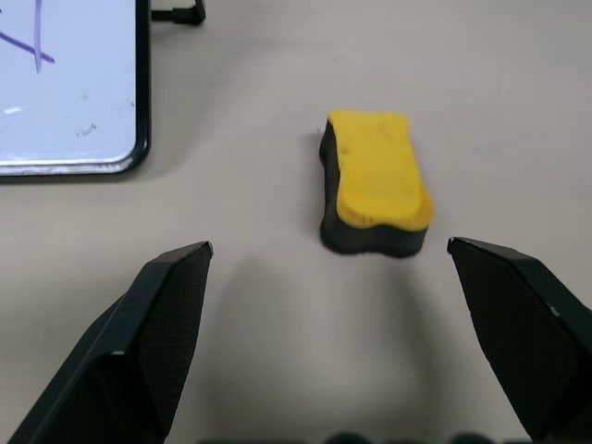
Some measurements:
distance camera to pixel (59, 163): 13cm
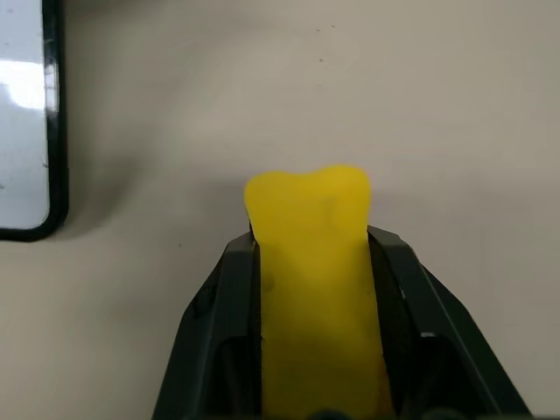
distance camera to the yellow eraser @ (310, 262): 9cm
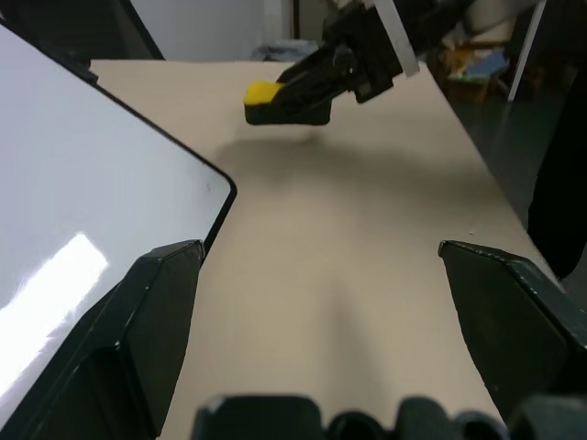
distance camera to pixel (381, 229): 23cm
